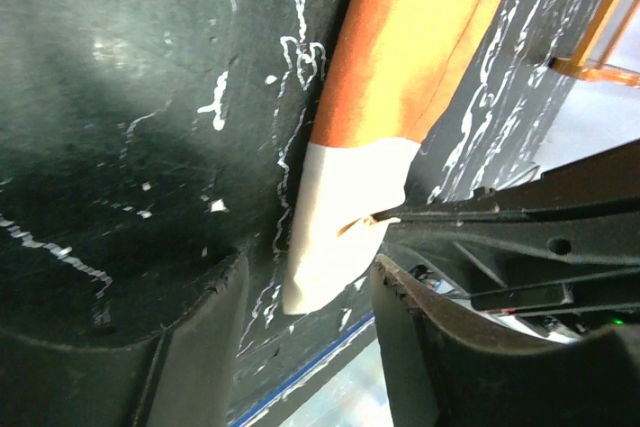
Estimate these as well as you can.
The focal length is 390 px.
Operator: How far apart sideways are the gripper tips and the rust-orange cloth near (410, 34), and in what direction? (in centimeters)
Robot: 3.6 centimetres right
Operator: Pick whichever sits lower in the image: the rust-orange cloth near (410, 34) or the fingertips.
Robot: the fingertips
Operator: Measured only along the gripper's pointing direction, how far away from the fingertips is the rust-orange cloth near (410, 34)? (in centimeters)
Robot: around 4.9 centimetres
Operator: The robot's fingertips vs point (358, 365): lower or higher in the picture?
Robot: higher
